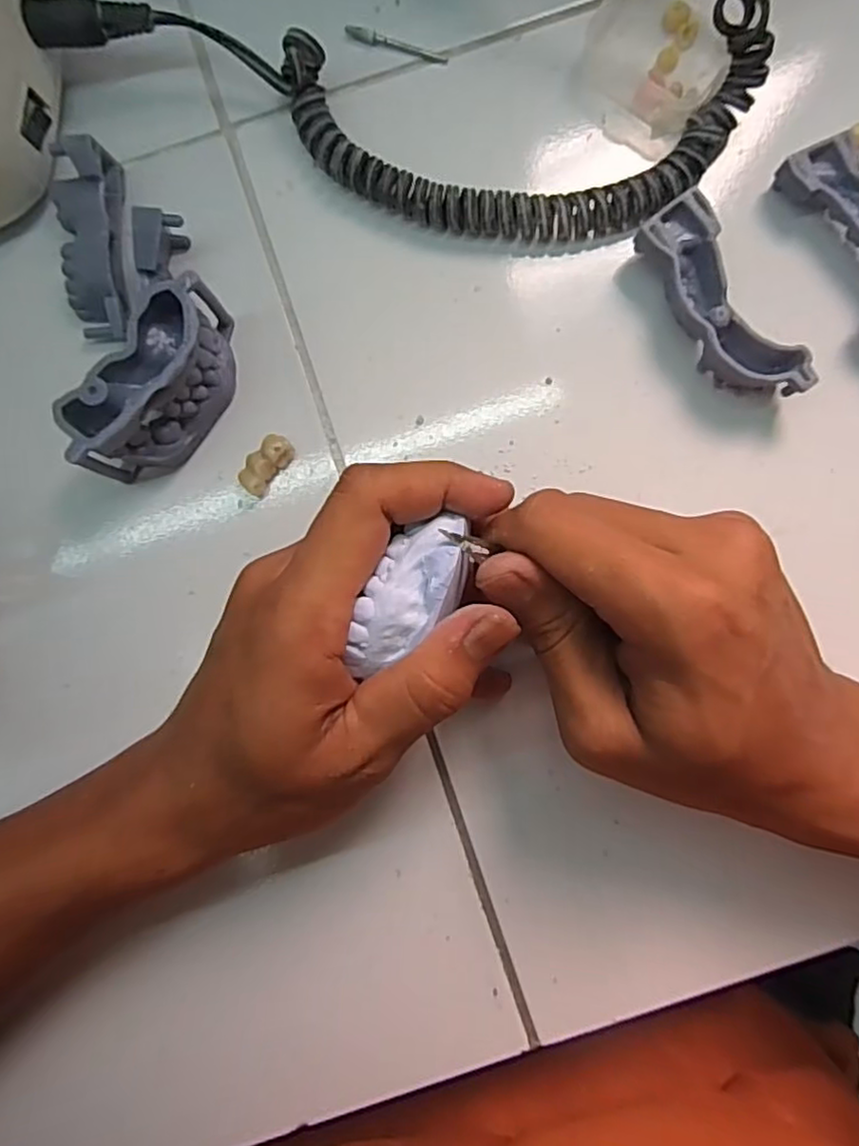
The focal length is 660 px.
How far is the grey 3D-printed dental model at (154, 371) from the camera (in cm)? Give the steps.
Edge pixels: (210, 289), (70, 463)
Physical size ≈ 8.7 cm
Size in pixels = sqrt((210 - 70)^2 + (463 - 289)^2) = 223 px
Depth = focal length * physical size / size in pixels = 660 * 8.7 / 223 = 25.7 cm
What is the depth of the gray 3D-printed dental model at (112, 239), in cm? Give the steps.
Edge pixels: (89, 135), (121, 342)
Physical size ≈ 8.4 cm
Size in pixels = sqrt((121 - 89)^2 + (342 - 135)^2) = 209 px
Depth = focal length * physical size / size in pixels = 660 * 8.4 / 209 = 26.5 cm
